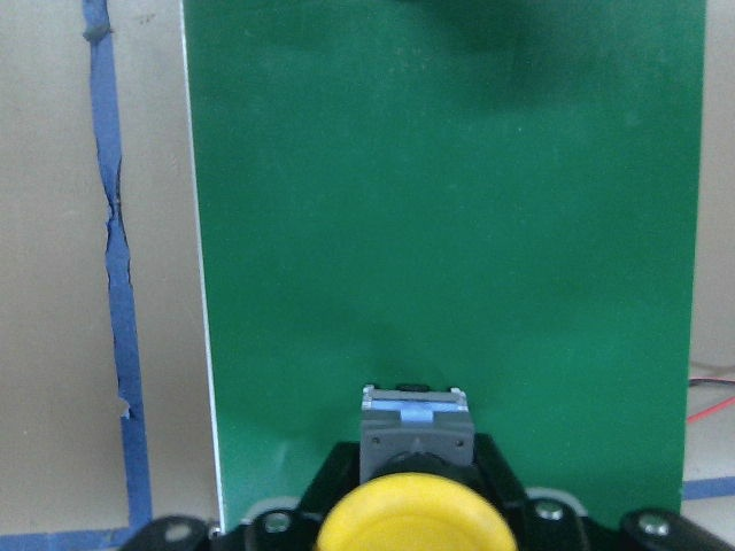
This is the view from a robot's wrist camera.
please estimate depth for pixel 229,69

around 5.8 inches

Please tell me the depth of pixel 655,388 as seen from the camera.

around 6.6 inches

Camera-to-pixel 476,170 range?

around 6.1 inches

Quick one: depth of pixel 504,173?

around 6.1 inches

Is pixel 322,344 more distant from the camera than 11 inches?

no

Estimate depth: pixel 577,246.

around 6.2 inches

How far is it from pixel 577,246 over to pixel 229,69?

around 4.4 inches

